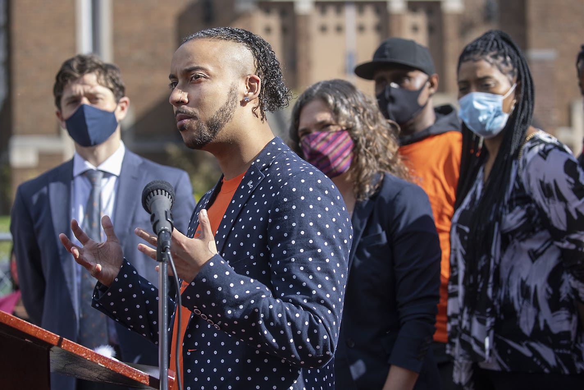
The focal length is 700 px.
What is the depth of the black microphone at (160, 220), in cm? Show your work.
Opposite edges: (162, 180), (159, 254)
Actual size across the line of sight ≈ 20.7 cm
Apparent size = √((162 − 159)² + (254 − 180)²) = 74 px
Depth = focal length × actual size ÷ apparent size = 700 × 20.7 ÷ 74 = 195.8 cm
